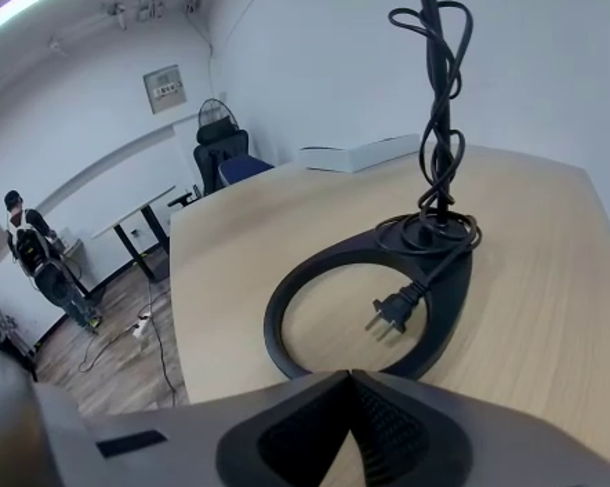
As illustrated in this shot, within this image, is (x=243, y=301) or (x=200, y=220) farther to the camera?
(x=200, y=220)

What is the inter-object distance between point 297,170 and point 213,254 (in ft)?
1.58

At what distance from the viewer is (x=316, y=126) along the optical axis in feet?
4.61

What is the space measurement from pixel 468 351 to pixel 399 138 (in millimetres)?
619

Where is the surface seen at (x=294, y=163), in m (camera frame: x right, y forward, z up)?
(-0.049, 0.854, 0.328)

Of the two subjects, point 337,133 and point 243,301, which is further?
point 337,133

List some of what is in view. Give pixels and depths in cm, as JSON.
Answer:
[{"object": "loose plug", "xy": [392, 313], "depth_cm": 12.3}]

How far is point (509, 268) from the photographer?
0.13 meters

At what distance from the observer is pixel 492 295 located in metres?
0.12

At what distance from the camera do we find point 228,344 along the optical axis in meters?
0.17

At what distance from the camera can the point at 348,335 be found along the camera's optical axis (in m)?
0.14

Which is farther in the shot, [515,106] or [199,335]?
[515,106]

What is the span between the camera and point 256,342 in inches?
6.22

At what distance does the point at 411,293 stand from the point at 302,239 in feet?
0.58

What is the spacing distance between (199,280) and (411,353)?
265mm

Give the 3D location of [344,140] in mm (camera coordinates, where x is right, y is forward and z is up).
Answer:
(225, 1248, 658)

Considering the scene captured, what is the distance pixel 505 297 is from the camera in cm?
11.1

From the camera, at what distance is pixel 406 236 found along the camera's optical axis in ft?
0.57
